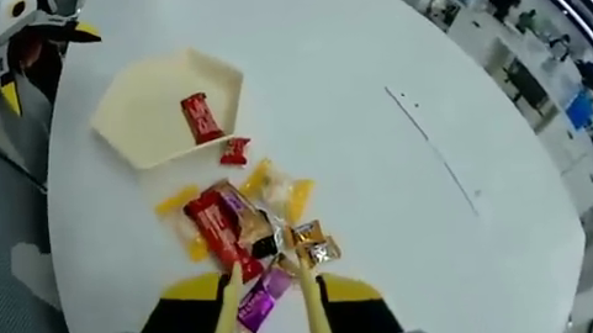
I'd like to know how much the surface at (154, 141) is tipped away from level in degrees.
1°

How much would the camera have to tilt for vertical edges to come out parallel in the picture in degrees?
56°

